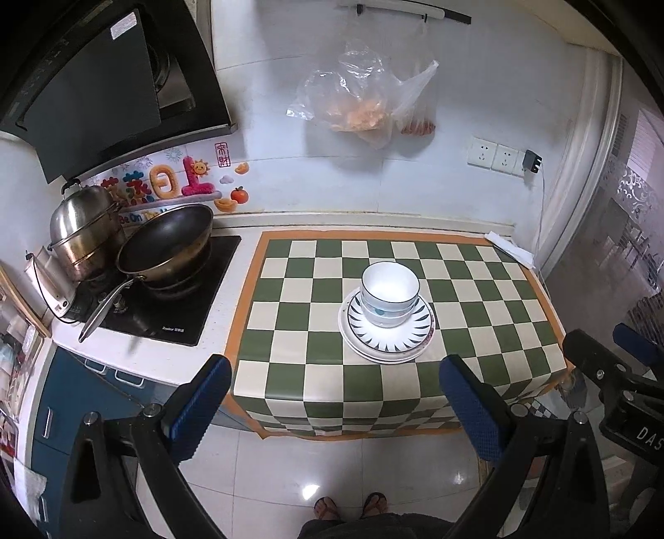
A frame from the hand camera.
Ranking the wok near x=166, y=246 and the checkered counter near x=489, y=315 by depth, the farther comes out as the wok.
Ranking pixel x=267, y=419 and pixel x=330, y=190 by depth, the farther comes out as pixel x=330, y=190.
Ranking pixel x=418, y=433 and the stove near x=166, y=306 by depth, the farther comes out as pixel x=418, y=433.
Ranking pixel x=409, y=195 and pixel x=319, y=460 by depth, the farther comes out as pixel x=319, y=460.
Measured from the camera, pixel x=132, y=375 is forty-nine centimetres away.
